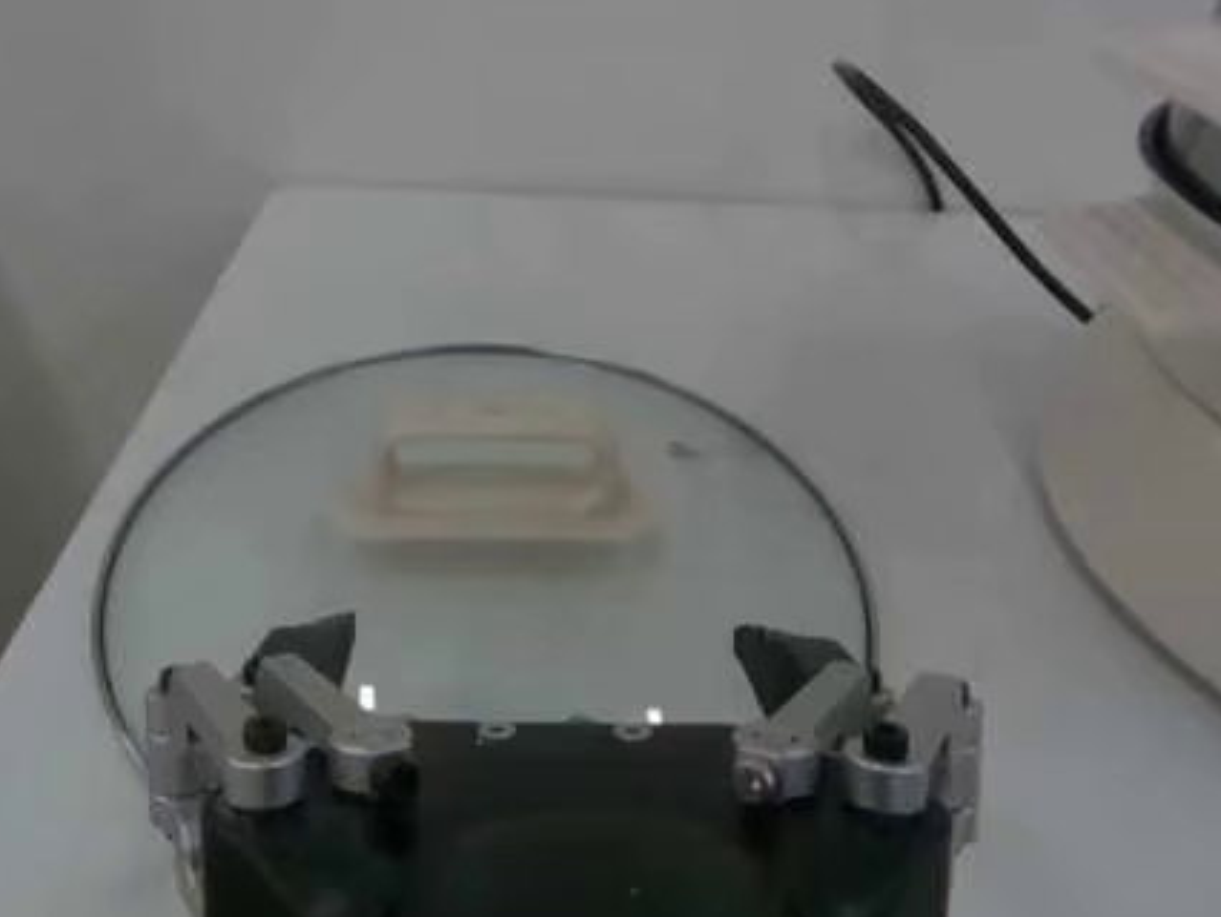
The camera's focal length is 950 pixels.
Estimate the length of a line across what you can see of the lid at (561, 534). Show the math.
True span ≈ 28.2 cm
Endpoints: (115, 538), (840, 532)
Span in pixels = √((840 - 115)² + (538 - 532)²) = 725 px
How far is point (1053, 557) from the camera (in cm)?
37.8
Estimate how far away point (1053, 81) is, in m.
0.59
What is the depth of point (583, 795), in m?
0.14
